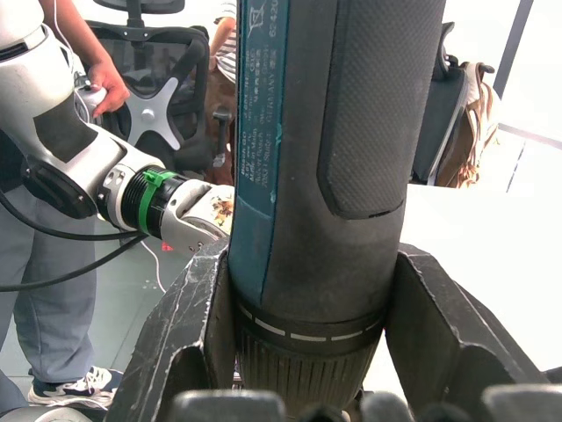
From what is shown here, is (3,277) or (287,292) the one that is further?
(3,277)

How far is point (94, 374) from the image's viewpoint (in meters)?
0.920

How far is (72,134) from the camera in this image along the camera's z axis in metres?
0.275

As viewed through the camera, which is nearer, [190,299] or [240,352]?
[190,299]

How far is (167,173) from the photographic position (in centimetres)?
27.4

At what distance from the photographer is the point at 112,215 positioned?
28.0 centimetres

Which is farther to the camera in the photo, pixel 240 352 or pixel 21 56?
pixel 21 56

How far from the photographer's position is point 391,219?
0.067 metres

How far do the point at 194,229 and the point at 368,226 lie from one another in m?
0.200

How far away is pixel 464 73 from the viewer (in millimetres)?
950

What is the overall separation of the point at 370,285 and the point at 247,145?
3.7 centimetres

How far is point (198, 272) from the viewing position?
0.074 metres

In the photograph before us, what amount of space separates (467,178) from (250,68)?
3.874ft

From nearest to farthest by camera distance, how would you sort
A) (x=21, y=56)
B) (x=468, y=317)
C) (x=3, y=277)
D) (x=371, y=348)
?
1. (x=468, y=317)
2. (x=371, y=348)
3. (x=21, y=56)
4. (x=3, y=277)

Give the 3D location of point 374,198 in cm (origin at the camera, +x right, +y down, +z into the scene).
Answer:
(1.7, -0.2, 6.3)

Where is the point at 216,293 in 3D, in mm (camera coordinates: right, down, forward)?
(-13, 16, 68)

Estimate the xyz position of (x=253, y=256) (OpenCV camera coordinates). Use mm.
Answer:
(-6, 9, 69)

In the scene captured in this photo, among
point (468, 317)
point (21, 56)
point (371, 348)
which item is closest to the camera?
point (468, 317)

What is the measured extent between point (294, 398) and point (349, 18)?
0.271ft

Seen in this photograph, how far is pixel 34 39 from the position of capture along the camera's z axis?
0.752 feet

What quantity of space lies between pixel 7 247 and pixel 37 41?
0.435 metres

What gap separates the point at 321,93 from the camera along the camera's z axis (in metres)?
0.056
